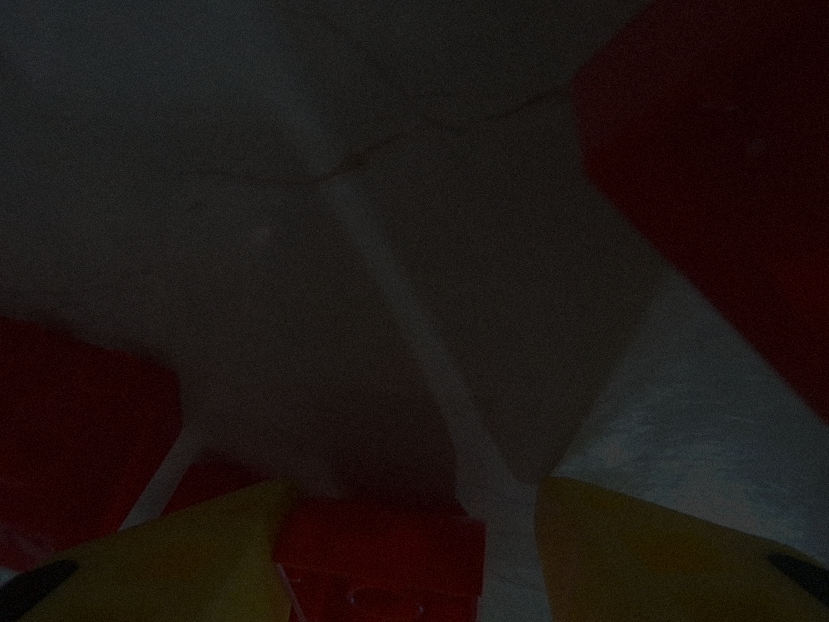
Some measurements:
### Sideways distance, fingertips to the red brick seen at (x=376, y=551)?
Left 6 millimetres

